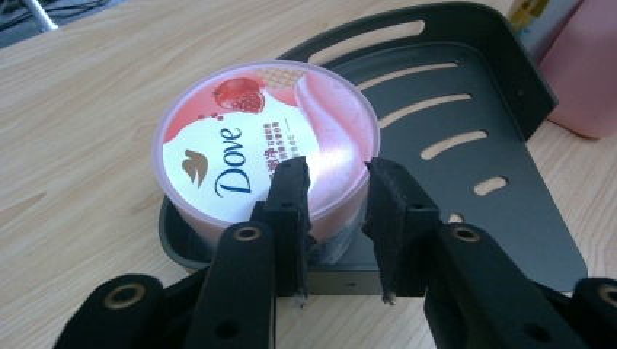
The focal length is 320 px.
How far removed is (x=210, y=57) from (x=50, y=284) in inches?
8.14

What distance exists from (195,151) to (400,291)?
3.65 inches

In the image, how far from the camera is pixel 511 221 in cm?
18.7

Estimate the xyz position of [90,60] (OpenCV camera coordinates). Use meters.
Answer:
(-0.196, -0.103, 0.282)

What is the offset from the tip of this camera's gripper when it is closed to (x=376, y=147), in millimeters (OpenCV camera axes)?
(18, -19, 16)

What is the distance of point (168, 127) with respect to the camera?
0.137 metres

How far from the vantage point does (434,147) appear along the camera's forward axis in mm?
220

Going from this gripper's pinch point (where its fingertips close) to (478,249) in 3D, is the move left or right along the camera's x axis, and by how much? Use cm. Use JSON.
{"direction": "right", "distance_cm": 2.6}

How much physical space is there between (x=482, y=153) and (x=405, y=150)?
53mm

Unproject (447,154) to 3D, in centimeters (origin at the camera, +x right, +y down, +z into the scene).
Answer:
(9.5, -1.4, 21.6)

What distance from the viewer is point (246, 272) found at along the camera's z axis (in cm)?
6.1

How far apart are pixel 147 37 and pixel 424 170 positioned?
11.10 inches

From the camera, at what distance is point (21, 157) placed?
219 millimetres

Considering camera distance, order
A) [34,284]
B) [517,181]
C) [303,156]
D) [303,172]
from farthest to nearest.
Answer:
[517,181]
[34,284]
[303,156]
[303,172]

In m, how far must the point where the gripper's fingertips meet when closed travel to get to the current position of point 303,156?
0.022

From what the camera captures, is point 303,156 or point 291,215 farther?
point 303,156

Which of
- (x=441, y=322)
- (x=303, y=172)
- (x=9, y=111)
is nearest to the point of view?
(x=441, y=322)

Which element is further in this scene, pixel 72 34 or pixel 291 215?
pixel 72 34

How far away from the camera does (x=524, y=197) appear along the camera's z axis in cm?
19.6

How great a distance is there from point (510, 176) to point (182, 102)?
0.202 m

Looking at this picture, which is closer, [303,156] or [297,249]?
[297,249]

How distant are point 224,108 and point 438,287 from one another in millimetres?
113

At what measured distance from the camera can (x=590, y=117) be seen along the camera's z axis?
210 millimetres

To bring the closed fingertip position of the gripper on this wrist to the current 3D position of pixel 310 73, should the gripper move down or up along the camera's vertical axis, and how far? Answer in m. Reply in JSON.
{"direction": "up", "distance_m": 0.058}

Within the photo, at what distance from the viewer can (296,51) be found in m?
0.223

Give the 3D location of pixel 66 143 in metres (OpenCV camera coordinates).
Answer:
(-0.175, -0.023, 0.226)

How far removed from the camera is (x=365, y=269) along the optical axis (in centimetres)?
11.5
